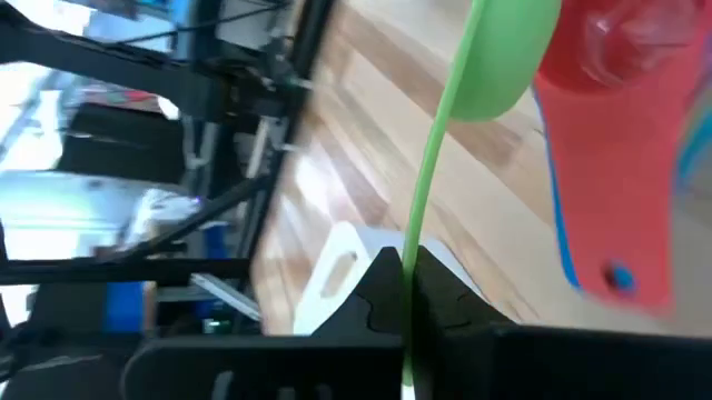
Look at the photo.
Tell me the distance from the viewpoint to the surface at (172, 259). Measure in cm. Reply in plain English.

The surface at (172, 259) sits 65.1 centimeters from the camera.

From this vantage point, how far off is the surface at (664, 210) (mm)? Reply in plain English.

The surface at (664, 210) sits 109 millimeters from the camera.

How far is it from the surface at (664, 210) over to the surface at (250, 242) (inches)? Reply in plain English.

The segment joining the surface at (664, 210) and the surface at (250, 242) has a length of 25.8 inches.

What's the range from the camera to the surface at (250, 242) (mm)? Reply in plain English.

The surface at (250, 242) has a depth from the camera of 688 millimeters.

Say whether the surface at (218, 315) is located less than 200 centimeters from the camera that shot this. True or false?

true

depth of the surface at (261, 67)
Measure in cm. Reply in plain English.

In this image, the depth of the surface at (261, 67) is roughly 61.9 centimeters.

